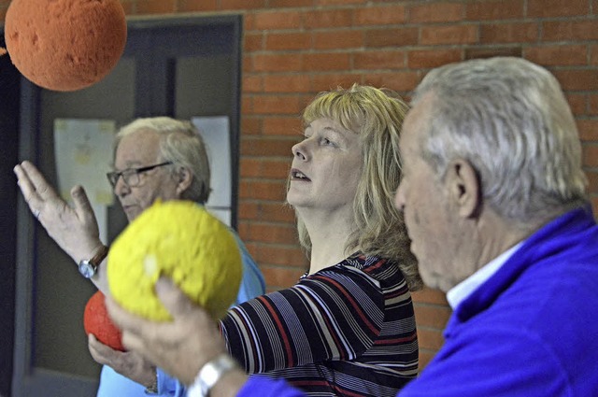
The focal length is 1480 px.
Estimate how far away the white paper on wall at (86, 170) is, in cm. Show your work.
Endpoints: (108, 120), (105, 244)
Real size ≈ 38.5 cm
Size in pixels = √((108 − 105)² + (244 − 120)²) = 124 px
Depth = focal length × real size / size in pixels = 1480 × 38.5 / 124 = 459.5 cm
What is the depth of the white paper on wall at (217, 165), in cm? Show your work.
Endpoints: (210, 116), (216, 207)
Real size ≈ 24.8 cm
Size in pixels = √((216 − 210)² + (207 − 116)²) = 91 px
Depth = focal length × real size / size in pixels = 1480 × 24.8 / 91 = 403.3 cm
